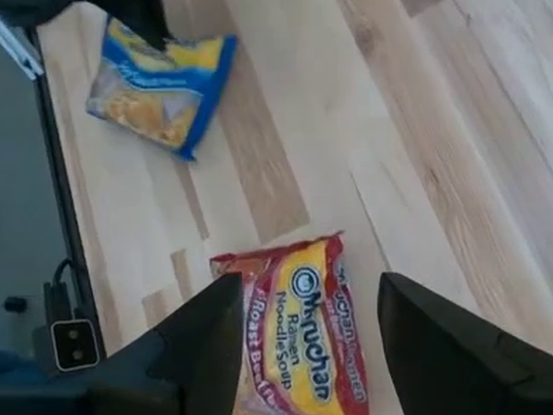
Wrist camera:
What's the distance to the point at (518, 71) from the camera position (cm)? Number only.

31.5

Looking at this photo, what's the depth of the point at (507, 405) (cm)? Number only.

5.7

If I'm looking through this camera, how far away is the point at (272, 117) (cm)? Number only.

38.8

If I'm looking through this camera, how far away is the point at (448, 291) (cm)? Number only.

31.1

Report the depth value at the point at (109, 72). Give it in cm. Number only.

43.8

